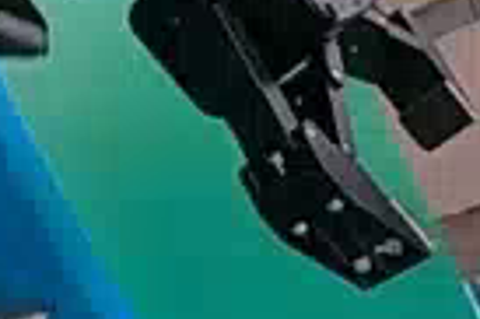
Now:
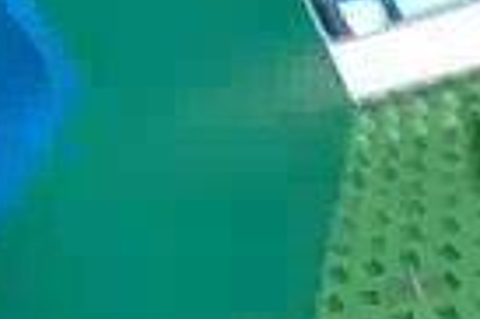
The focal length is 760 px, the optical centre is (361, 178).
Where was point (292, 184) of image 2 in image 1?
out of view
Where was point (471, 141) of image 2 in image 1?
out of view
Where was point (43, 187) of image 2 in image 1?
out of view
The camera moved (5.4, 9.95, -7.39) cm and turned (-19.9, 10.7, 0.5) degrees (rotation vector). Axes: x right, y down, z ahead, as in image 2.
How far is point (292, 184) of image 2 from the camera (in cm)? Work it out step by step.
In image 1: out of view, so can't triangulate
Depth ≈ 98.0 cm
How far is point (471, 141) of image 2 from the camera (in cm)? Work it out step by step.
In image 1: out of view, so can't triangulate
Depth ≈ 111.8 cm
